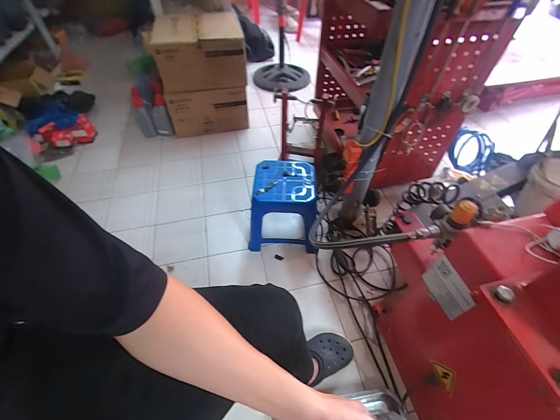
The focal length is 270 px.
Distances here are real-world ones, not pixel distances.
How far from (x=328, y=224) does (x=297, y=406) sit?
85.0 centimetres

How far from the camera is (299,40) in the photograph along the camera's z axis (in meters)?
2.527

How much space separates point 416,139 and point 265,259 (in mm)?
725

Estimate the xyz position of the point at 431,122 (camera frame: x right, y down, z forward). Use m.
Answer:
(0.538, -0.308, 0.958)

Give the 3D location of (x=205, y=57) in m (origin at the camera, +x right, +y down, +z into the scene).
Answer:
(-0.354, -0.727, 1.304)

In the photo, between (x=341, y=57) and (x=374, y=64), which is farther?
(x=341, y=57)

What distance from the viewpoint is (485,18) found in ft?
2.287

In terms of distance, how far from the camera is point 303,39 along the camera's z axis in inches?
91.86

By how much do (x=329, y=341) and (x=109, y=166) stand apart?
58.76 inches

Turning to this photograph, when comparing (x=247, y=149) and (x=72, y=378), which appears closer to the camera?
(x=72, y=378)

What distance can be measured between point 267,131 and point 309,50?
46.57 inches

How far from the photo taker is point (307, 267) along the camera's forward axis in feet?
3.346

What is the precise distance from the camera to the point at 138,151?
1604mm

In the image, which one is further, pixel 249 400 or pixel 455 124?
pixel 455 124

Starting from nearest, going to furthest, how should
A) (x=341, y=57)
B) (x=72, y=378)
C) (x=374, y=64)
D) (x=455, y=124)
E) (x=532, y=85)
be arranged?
(x=72, y=378) → (x=455, y=124) → (x=374, y=64) → (x=341, y=57) → (x=532, y=85)

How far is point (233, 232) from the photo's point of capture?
113.9cm

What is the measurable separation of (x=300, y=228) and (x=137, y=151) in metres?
1.113

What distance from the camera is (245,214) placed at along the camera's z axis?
120.8 centimetres

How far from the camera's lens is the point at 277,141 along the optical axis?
1605 mm

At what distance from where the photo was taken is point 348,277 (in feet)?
3.196

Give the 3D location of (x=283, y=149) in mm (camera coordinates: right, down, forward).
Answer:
(21, -311, 1400)

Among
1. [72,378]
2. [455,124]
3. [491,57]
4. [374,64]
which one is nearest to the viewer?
[72,378]

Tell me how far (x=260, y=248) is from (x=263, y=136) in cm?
76.1
